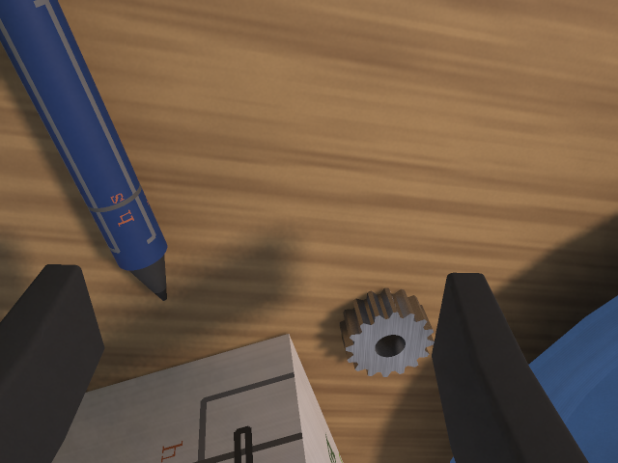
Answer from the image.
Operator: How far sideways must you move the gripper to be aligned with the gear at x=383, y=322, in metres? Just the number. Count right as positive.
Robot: +0.028
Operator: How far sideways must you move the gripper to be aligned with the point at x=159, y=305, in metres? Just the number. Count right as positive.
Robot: -0.033
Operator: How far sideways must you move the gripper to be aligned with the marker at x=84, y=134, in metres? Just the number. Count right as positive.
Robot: -0.036
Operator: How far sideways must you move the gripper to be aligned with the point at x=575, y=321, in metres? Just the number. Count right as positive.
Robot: +0.091
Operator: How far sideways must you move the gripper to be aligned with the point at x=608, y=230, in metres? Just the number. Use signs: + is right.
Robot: +0.091
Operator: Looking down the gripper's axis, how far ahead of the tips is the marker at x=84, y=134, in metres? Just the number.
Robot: 0.020
